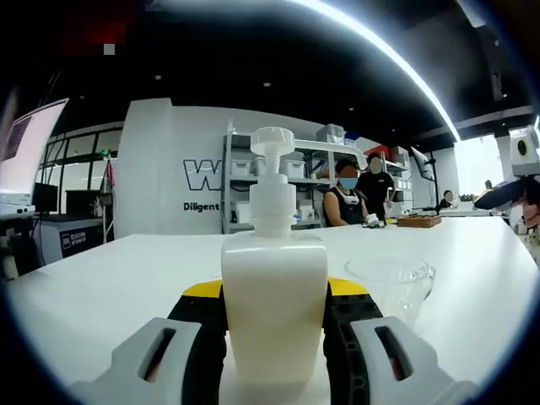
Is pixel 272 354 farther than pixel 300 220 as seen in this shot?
No

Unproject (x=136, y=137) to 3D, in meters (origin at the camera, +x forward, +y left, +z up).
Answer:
(1.878, 2.006, 0.962)

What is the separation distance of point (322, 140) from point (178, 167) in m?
2.186

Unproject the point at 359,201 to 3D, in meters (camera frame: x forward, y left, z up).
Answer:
(1.667, -0.865, 0.022)

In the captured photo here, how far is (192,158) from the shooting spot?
7.413ft

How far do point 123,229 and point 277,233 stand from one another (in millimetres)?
2692

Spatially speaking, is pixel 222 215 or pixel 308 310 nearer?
pixel 308 310

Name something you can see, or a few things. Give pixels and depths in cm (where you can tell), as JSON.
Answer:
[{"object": "white pump bottle", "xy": [274, 295], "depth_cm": 8.3}, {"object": "clear cup", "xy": [392, 283]}]

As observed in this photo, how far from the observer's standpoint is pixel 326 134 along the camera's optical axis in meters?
2.529

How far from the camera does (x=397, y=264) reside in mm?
340

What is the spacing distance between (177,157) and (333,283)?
259.3 cm

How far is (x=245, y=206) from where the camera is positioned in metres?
2.138

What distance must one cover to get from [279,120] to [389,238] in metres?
2.621

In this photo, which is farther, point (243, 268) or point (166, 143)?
point (166, 143)

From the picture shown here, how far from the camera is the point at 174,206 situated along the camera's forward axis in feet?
7.070

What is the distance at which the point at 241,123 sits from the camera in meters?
2.516

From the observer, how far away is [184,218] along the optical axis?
2209mm

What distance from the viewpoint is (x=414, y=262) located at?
322 millimetres
